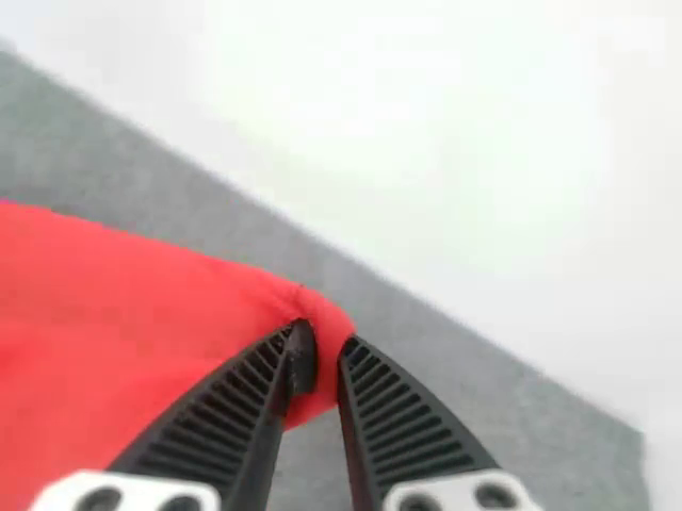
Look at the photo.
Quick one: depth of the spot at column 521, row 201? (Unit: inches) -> approximately 15.1 inches
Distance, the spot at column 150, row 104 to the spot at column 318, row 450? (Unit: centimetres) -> approximately 31.0 centimetres
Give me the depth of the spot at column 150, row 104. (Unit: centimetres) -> approximately 40.0 centimetres
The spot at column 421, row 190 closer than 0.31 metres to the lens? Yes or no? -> no
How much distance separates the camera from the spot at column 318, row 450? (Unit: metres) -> approximately 0.370 metres
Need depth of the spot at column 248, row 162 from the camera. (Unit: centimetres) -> approximately 41.9 centimetres
